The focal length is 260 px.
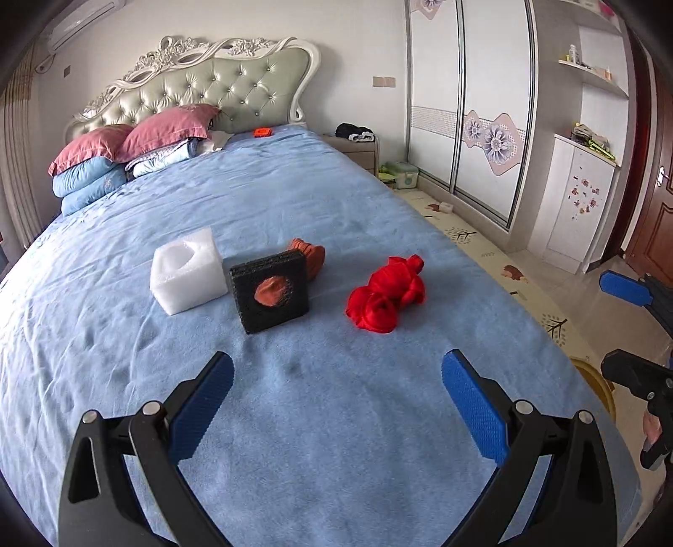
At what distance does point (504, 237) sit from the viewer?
1.214 m

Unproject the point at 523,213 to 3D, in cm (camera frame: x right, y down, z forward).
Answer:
(100.5, -36.9, 110.3)

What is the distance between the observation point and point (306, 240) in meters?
0.360

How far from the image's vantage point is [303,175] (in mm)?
607

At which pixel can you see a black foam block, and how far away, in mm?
[271,293], 236 mm

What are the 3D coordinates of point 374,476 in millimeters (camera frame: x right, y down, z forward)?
(23, 124, 131)

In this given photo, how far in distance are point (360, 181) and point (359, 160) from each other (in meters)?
1.207

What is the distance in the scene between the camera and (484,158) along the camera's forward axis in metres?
1.224

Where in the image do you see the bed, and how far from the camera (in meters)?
(294, 421), 0.165 meters

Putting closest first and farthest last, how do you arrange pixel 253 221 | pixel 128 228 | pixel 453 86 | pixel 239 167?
1. pixel 253 221
2. pixel 128 228
3. pixel 239 167
4. pixel 453 86

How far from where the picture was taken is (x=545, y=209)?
1065 mm

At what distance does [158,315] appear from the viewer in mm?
252

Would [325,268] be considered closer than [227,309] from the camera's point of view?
No

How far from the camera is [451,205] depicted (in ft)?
5.223

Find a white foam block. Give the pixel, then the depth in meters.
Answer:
[187,276], 0.238 meters

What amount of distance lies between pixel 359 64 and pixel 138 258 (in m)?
2.001

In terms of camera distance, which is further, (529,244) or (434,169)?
(434,169)

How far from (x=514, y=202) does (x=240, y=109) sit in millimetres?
1774

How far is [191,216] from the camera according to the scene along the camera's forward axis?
467mm

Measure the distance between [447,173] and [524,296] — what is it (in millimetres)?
1039
